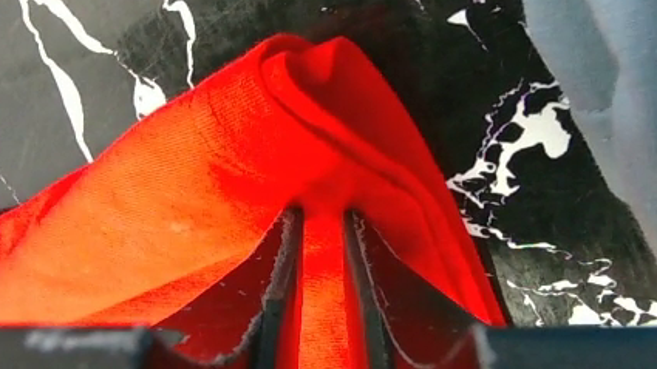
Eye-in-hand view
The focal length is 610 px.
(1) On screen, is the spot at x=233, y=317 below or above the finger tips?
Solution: Below.
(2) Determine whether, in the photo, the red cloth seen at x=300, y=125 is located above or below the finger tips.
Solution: Above.
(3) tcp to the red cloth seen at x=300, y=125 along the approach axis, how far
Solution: 0.5 centimetres.
